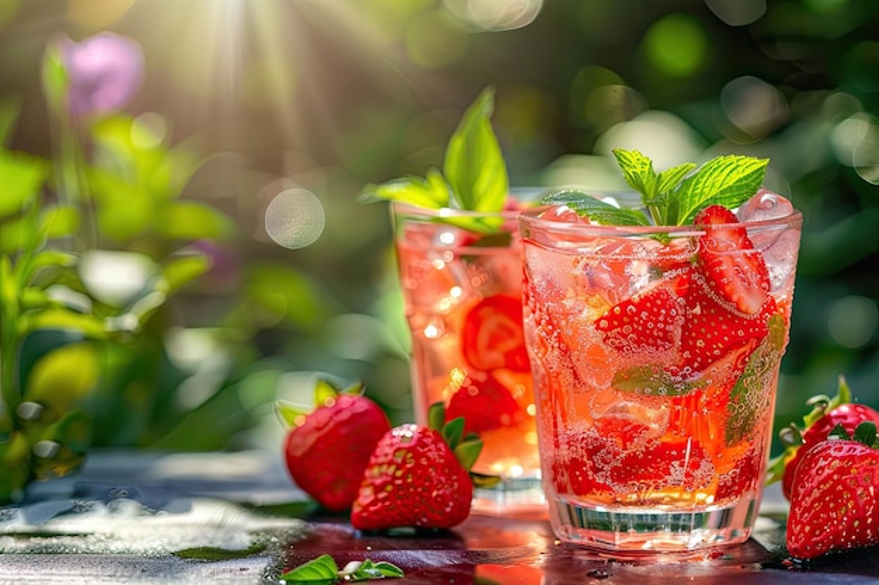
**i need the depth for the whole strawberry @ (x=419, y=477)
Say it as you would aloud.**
Sixty-six centimetres

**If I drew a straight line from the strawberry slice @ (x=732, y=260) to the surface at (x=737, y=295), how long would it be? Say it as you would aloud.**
One centimetre

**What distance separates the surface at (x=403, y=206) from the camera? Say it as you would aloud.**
Seventy-two centimetres

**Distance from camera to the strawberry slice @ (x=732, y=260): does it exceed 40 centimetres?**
Yes

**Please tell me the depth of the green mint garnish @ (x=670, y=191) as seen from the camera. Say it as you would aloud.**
Sixty-four centimetres

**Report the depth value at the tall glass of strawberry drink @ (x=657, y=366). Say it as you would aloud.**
Sixty-three centimetres

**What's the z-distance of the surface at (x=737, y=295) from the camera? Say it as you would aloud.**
Sixty-two centimetres

